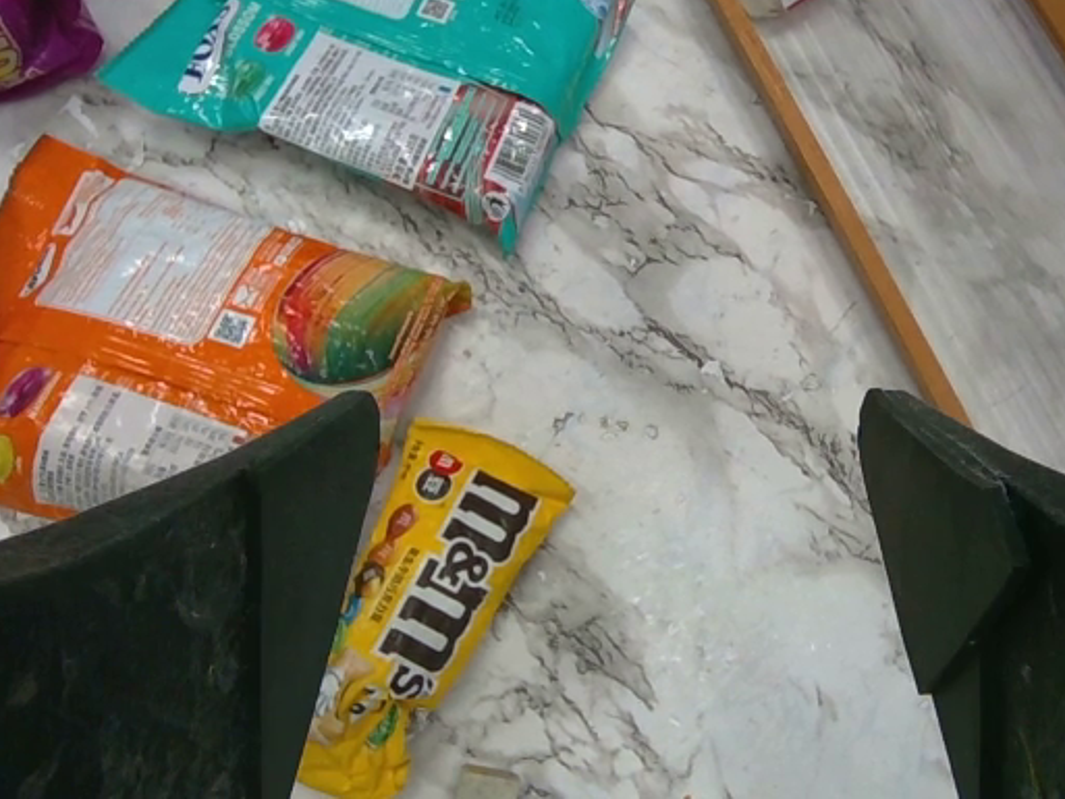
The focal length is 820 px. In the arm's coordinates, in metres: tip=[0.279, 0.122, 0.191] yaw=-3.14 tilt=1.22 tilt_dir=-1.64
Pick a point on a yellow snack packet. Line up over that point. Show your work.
Yellow snack packet: pixel (474, 507)
Where the gripper would land: (548, 498)
Error right in the picture ≈ -0.026 m
Error up in the picture ≈ -0.005 m
Picture right, in the arm's axes = (cos(yaw), sin(yaw)) = (cos(-3.14), sin(-3.14)) = (-1.000, -0.002)
Picture up, in the arm's axes = (-sin(yaw), cos(yaw)) = (0.002, -1.000)
Move = error right × picture right + error up × picture up = -0.026 × (-1.000, -0.002) + (-0.005) × (0.002, -1.000) = (0.026, 0.005) m
New position = tip + move = (0.279, 0.122) + (0.026, 0.005) = (0.305, 0.127) m
Length of the move = √(0.026² + 0.005²) = 0.026 m
Lined up before the move (within 0.02 m)? 0.026 ≥ 0.02, so no
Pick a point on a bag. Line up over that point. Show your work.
Bag: pixel (165, 326)
Where the gripper would land: (548, 498)
Error right in the picture ≈ -0.132 m
Error up in the picture ≈ 0.051 m
Picture right, in the arm's axes = (cos(yaw), sin(yaw)) = (cos(-3.14), sin(-3.14)) = (-1.000, -0.002)
Picture up, in the arm's axes = (-sin(yaw), cos(yaw)) = (0.002, -1.000)
Move = error right × picture right + error up × picture up = -0.132 × (-1.000, -0.002) + 0.051 × (0.002, -1.000) = (0.132, -0.051) m
New position = tip + move = (0.279, 0.122) + (0.132, -0.051) = (0.411, 0.071) m
Length of the move = √(0.132² + (-0.051)²) = 0.142 m
Lined up before the move (within 0.02 m)? 0.142 ≥ 0.02, so no
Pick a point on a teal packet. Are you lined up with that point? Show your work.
Teal packet: pixel (358, 32)
Where the gripper would land: (548, 498)
Error right in the picture ≈ -0.083 m
Error up in the picture ≈ 0.176 m
Picture right, in the arm's axes = (cos(yaw), sin(yaw)) = (cos(-3.14), sin(-3.14)) = (-1.000, -0.002)
Picture up, in the arm's axes = (-sin(yaw), cos(yaw)) = (0.002, -1.000)
Move = error right × picture right + error up × picture up = -0.083 × (-1.000, -0.002) + 0.176 × (0.002, -1.000) = (0.083, -0.176) m
New position = tip + move = (0.279, 0.122) + (0.083, -0.176) = (0.362, -0.054) m
Length of the move = √(0.083² + (-0.176)²) = 0.195 m
Lined up (within 0.02 m)? 0.195 ≥ 0.02, so no
